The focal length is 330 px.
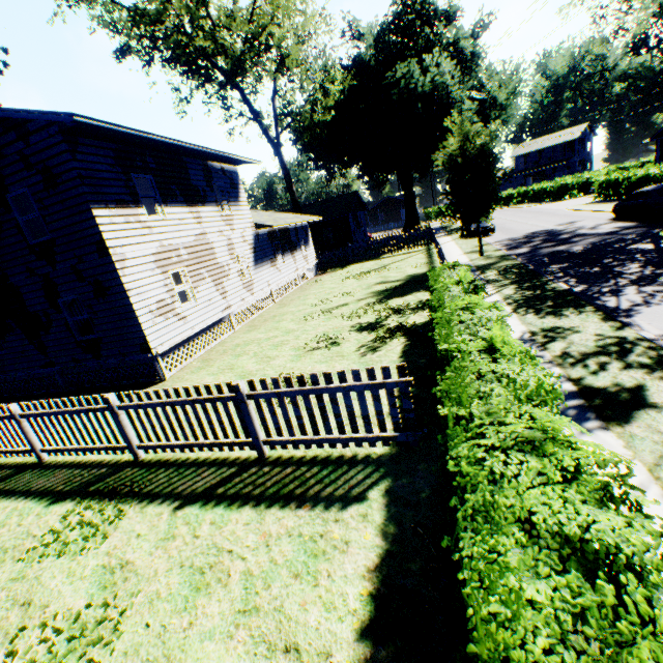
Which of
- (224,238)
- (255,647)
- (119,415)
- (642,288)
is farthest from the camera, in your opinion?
(224,238)

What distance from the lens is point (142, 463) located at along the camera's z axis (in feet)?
23.6

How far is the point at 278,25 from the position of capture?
23.2m

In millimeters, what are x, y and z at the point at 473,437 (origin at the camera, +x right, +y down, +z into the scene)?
(1417, 1057, 3299)

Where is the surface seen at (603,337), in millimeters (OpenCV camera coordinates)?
(6165, 129, 7516)

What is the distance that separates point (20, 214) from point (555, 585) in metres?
15.6

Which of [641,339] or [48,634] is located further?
[641,339]

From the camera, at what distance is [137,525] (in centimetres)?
546

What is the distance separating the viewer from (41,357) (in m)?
13.0

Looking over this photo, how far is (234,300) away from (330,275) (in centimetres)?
1206

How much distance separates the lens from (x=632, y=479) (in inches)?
162

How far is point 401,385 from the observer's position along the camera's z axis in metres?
5.20

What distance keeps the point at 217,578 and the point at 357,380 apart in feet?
10.7

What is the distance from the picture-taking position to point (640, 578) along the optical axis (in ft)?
6.34

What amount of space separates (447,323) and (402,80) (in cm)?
3633

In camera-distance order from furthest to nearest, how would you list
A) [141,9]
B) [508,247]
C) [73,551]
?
[141,9]
[508,247]
[73,551]

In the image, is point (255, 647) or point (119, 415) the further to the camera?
point (119, 415)

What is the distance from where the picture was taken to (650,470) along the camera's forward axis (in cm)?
416

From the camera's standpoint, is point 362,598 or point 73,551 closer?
point 362,598

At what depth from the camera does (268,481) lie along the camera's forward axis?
5742 mm

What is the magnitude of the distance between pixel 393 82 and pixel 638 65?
8788cm

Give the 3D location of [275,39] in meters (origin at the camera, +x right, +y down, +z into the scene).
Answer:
(-4.56, -23.55, 26.77)

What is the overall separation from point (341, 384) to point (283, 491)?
6.51 ft
